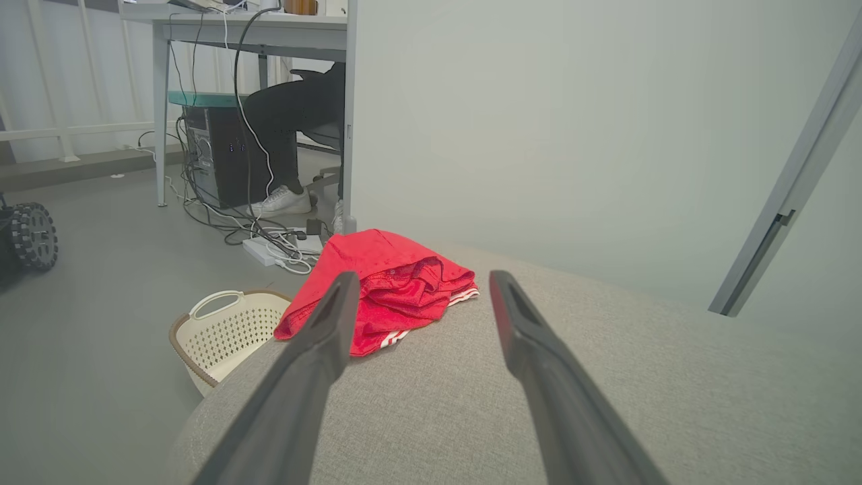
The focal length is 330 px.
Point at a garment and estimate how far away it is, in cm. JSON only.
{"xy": [294, 106], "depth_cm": 139.1}
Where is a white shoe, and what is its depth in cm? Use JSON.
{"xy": [285, 203], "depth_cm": 156.7}
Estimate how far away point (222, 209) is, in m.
1.487
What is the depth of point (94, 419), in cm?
61.5
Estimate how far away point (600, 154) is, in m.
0.717
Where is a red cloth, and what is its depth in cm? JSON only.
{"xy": [414, 281], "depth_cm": 38.4}
